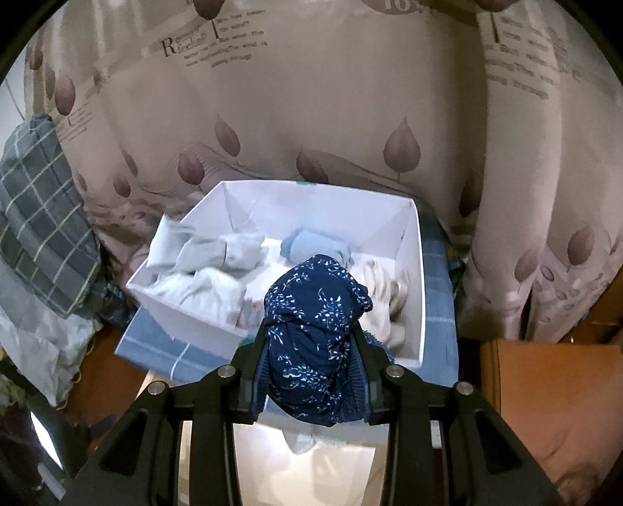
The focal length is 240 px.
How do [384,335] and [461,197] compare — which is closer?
[384,335]

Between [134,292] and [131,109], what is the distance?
15.77 inches

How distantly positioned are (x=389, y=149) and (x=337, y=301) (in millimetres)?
278

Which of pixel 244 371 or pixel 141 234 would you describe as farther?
pixel 141 234

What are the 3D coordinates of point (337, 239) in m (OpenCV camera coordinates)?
(0.043, -0.037, 0.371)

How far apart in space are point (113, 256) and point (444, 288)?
1.008 meters

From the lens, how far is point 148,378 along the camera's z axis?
29.5 centimetres

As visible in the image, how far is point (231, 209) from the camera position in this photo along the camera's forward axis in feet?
1.256

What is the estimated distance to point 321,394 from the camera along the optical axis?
87mm

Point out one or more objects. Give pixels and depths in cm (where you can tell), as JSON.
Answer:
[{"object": "white cardboard box", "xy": [413, 280]}, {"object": "navy floral underwear", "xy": [315, 331], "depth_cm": 9.2}]

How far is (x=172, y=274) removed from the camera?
0.231 meters

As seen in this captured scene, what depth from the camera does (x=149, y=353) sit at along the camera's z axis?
258 mm

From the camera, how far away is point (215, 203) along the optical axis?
34.4 centimetres

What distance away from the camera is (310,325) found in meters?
0.092

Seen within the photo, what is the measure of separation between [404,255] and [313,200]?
0.483 feet

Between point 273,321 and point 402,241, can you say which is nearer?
point 273,321

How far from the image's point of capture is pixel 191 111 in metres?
0.324

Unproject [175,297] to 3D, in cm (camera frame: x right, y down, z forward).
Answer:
(-13.7, 3.4, 21.8)
